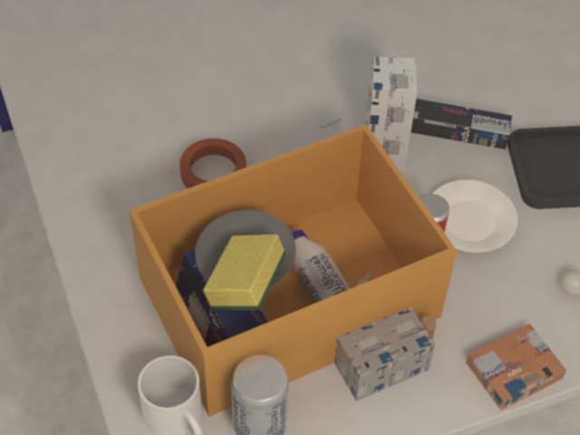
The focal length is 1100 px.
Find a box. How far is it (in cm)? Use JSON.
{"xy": [461, 123], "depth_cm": 182.7}
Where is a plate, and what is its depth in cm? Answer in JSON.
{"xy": [478, 216], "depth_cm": 175.3}
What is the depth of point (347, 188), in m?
1.735
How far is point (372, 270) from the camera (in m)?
1.686
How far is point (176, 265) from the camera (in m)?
1.676
